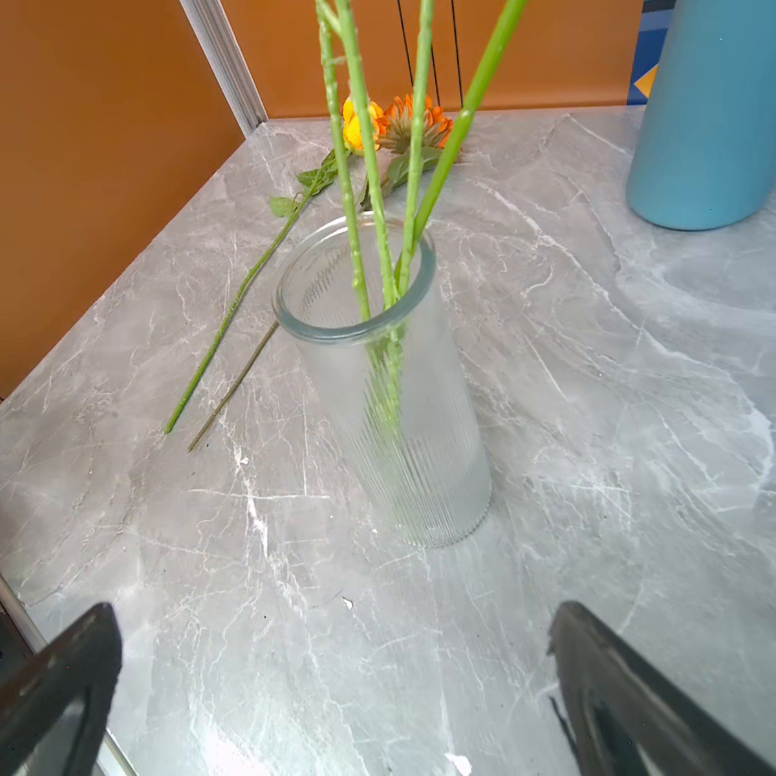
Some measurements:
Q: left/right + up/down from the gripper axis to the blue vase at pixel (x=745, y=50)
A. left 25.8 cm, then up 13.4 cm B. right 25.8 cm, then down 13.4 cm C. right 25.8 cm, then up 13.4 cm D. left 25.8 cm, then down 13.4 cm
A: C. right 25.8 cm, then up 13.4 cm
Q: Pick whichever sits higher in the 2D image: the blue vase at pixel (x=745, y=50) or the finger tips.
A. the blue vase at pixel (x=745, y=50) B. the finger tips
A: A. the blue vase at pixel (x=745, y=50)
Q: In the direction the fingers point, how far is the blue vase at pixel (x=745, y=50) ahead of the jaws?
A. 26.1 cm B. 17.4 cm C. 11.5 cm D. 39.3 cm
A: A. 26.1 cm
